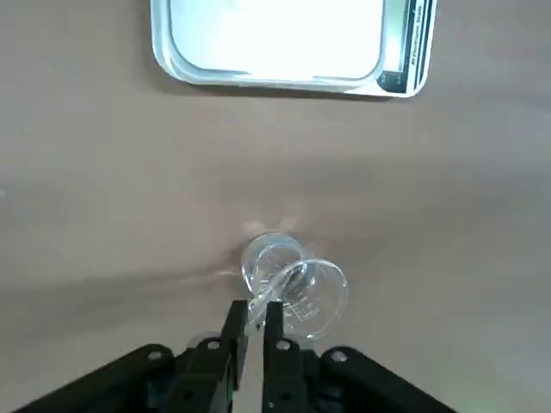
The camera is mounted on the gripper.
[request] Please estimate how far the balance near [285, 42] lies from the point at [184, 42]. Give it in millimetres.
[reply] Around 61 millimeters.
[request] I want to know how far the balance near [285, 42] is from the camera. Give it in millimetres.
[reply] Roughly 205 millimeters from the viewpoint.
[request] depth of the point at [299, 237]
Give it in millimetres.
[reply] About 276 millimeters.
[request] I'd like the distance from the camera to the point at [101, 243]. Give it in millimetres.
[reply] Around 229 millimeters.
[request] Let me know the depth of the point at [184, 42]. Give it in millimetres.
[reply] That's 187 millimeters.
